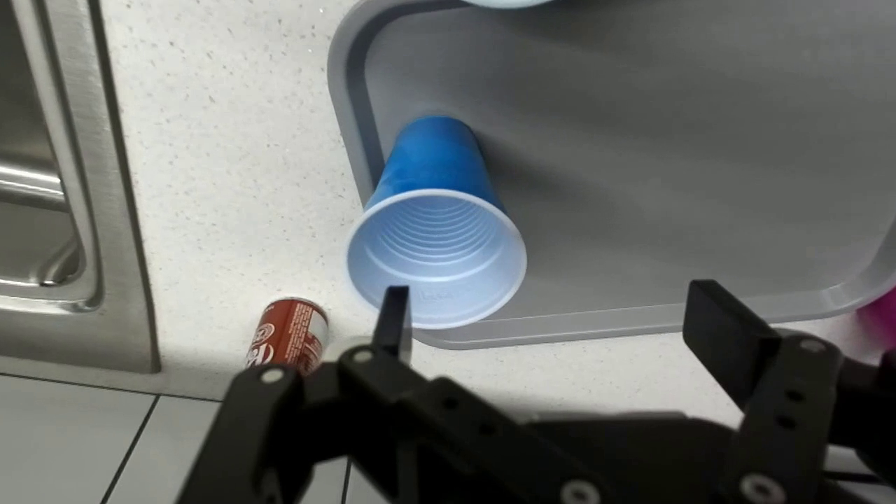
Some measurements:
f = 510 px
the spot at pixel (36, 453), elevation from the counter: 72 mm
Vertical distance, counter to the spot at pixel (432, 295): 102 mm
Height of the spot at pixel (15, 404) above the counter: 27 mm
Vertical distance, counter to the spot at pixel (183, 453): 58 mm
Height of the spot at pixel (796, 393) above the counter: 259 mm
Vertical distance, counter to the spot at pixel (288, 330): 39 mm
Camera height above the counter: 314 mm
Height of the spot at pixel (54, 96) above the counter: 0 mm
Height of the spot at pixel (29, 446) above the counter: 66 mm
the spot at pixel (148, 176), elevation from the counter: 0 mm
